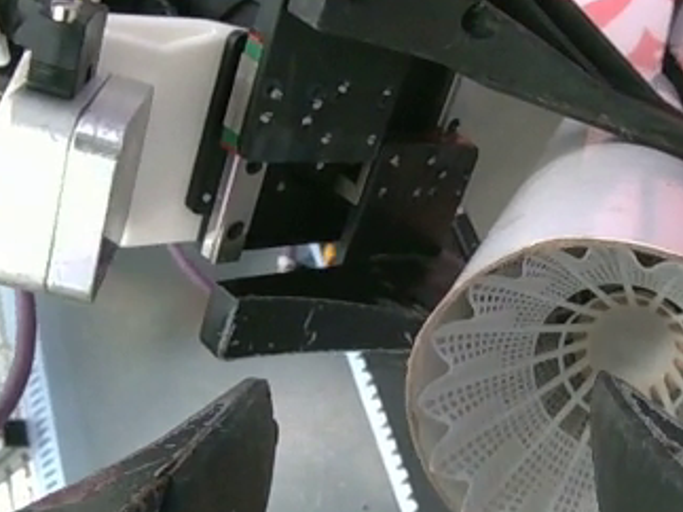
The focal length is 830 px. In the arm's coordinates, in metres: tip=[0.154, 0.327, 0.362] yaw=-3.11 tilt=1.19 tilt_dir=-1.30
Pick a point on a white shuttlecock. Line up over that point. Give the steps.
White shuttlecock: at (500, 409)
Spot straight below the gripper: (468, 399)
Offset right in the picture ≈ 0.003 m
Offset up in the picture ≈ -0.001 m
Picture right, in the arm's axes = (cos(yaw), sin(yaw)) = (cos(-3.11), sin(-3.11)) = (-1.000, -0.032)
Picture up, in the arm's axes = (-sin(yaw), cos(yaw)) = (0.032, -1.000)
Move = offset right × picture right + offset up × picture up = 0.003 × (-1.000, -0.032) + (-0.001) × (0.032, -1.000) = (-0.003, 0.001) m
Goal = tip + move = (0.154, 0.327) + (-0.003, 0.001) = (0.151, 0.328) m
Distance to move = √((-0.003)² + 0.001²) = 0.003 m
Lined up before moving (within 0.02 m)? 0.003 < 0.02, so yes
